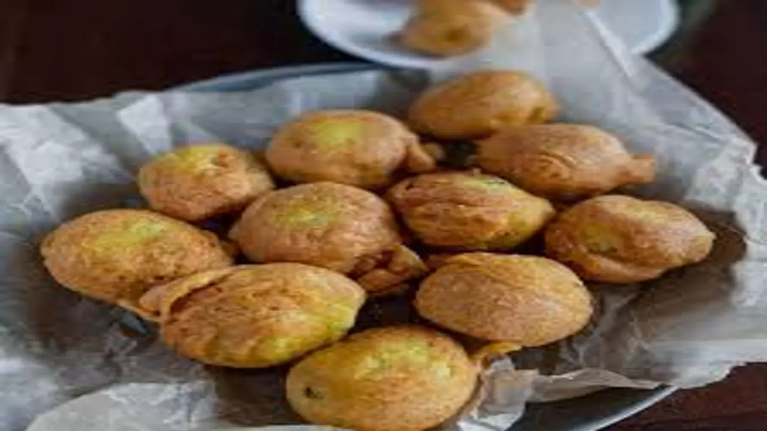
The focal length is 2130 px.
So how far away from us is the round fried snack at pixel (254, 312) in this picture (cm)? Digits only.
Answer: 53.0
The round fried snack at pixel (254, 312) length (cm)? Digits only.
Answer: 5.4
